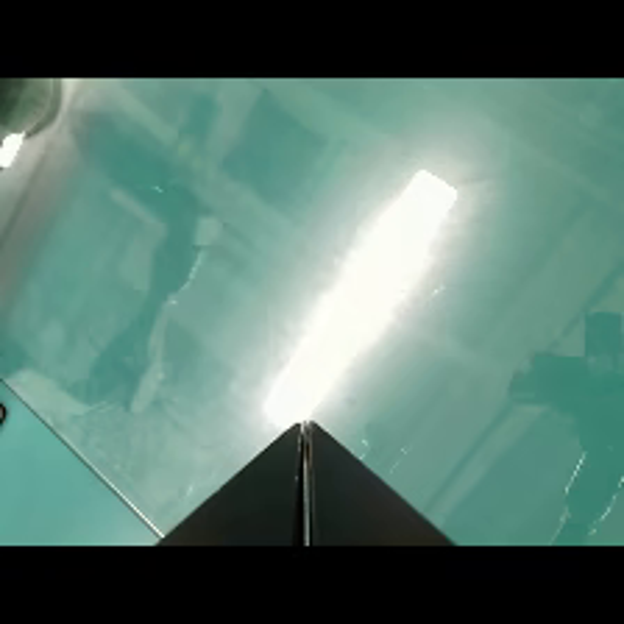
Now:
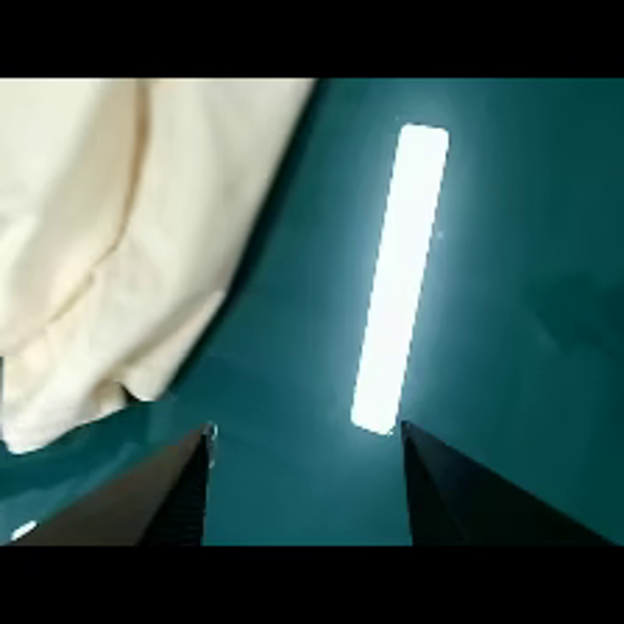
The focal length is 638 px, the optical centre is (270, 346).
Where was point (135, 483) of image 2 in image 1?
on the gripper
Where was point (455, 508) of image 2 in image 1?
on the gripper
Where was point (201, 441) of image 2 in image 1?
on the gripper
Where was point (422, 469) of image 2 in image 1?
on the gripper
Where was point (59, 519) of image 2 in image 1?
on the gripper
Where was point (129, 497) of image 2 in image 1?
on the gripper
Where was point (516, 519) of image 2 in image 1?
on the gripper
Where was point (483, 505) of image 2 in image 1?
on the gripper
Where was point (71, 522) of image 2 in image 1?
on the gripper
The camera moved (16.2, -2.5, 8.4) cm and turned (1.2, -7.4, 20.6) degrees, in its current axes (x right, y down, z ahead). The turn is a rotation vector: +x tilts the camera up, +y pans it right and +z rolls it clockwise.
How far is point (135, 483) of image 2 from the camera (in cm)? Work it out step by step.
Match in image 1: it moves with the camera, so can't triangulate
Depth ≈ 12.7 cm
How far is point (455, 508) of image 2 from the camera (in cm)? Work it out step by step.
Match in image 1: it moves with the camera, so can't triangulate
Depth ≈ 13.1 cm
